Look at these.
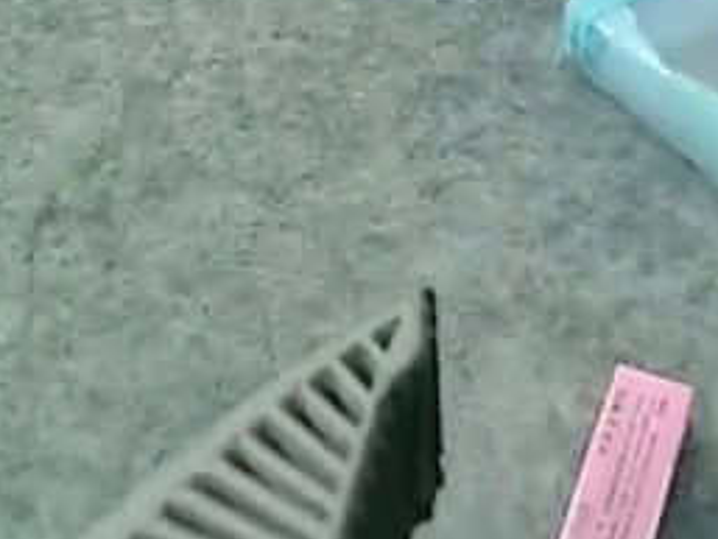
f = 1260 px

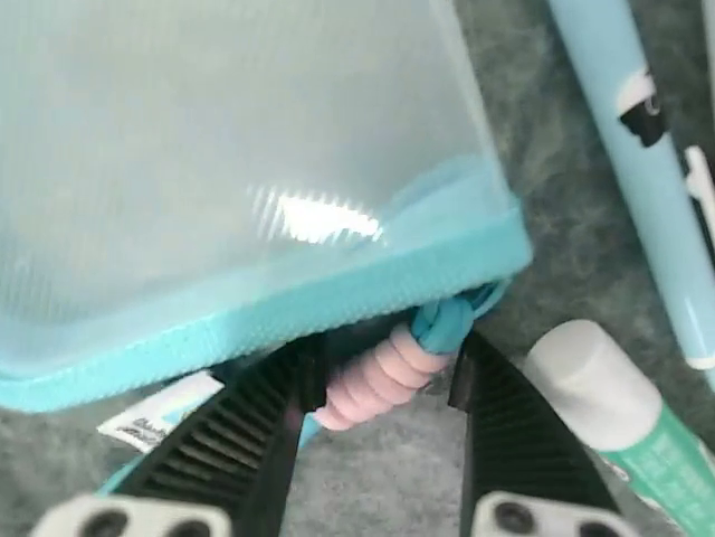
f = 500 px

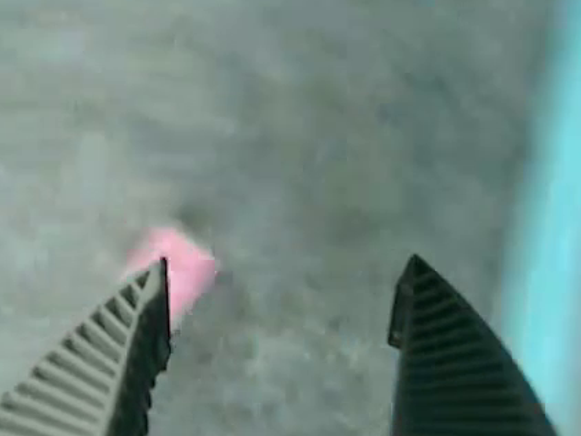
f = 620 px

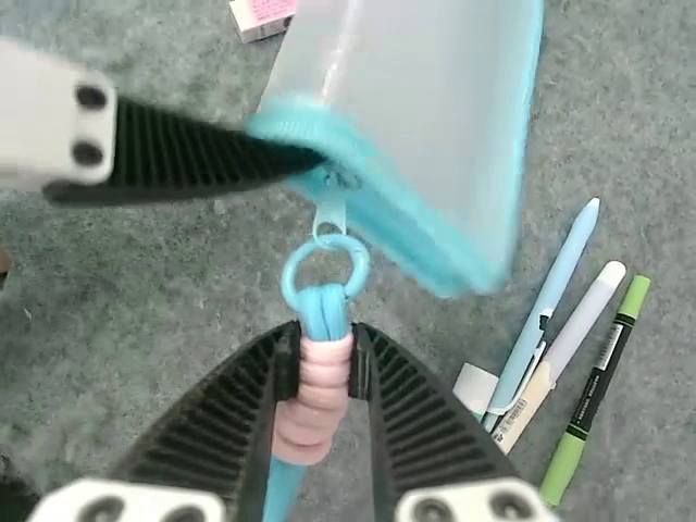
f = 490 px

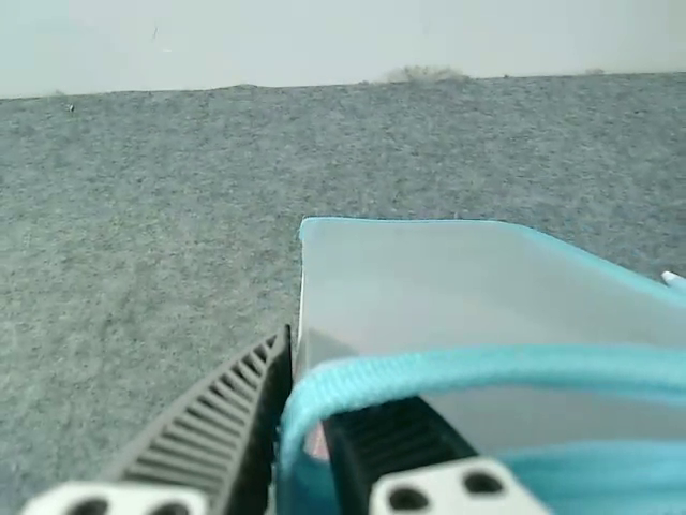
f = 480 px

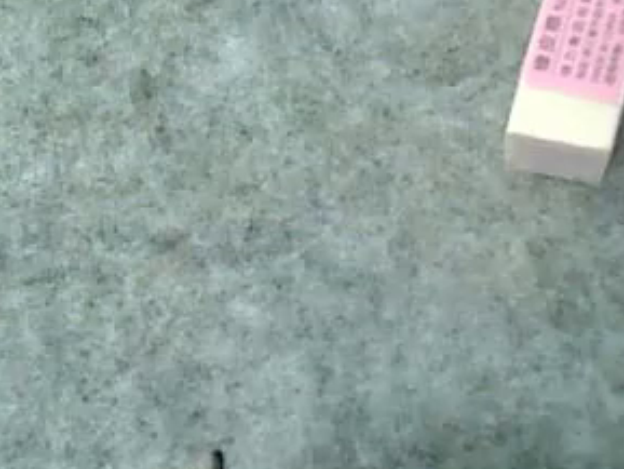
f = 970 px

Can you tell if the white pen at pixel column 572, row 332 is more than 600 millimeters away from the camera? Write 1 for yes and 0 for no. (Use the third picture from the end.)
0

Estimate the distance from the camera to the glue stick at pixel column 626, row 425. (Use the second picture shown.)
Around 110 millimeters.

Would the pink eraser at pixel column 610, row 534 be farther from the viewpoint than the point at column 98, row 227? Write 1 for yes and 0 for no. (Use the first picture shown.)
0

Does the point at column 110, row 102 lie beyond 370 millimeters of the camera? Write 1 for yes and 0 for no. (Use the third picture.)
0

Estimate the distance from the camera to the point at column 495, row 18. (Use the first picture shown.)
The depth is 290 millimeters.

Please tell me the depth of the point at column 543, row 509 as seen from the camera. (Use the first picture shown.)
It's roughly 229 millimeters from the lens.

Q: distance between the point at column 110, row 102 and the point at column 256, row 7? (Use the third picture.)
About 47 millimeters.

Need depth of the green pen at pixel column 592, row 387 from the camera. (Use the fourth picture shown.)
Depth: 276 millimeters.

